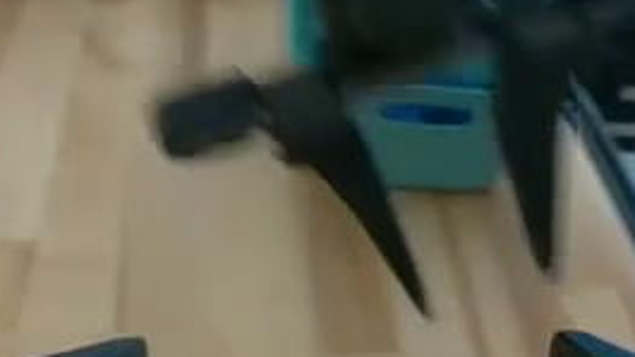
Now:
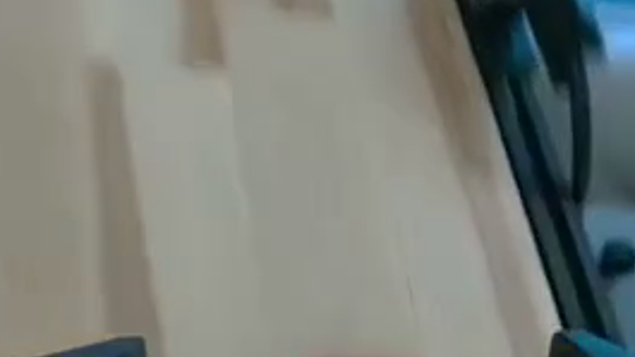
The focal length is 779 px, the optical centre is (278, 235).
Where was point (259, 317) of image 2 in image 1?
out of view
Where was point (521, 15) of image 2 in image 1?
out of view
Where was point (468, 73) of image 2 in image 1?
out of view
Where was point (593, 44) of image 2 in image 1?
out of view
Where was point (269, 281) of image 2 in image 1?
out of view
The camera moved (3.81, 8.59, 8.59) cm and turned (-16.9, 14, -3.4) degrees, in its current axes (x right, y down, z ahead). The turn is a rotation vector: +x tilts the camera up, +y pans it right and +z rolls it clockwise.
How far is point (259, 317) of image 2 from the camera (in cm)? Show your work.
Match in image 1: out of view, so can't triangulate
Depth by eye ~ 21.9 cm
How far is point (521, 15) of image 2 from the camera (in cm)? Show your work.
Match in image 1: out of view, so can't triangulate
Depth by eye ~ 27.8 cm
